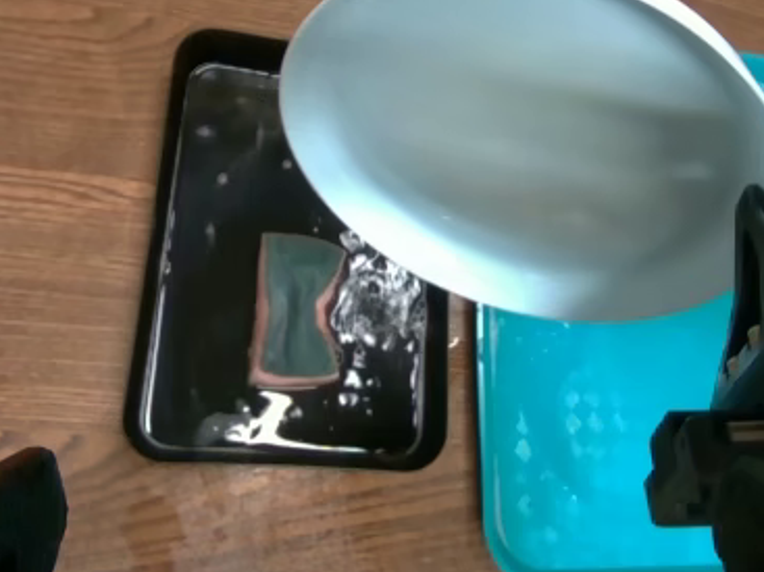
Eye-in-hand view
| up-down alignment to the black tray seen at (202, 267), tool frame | 5.0 inches down |
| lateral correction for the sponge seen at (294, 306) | 2.5 inches to the left |
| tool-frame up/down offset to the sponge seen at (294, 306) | 6.0 inches down |
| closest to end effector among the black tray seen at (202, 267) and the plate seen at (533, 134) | the plate |
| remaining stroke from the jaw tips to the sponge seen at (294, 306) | 11.8 inches |
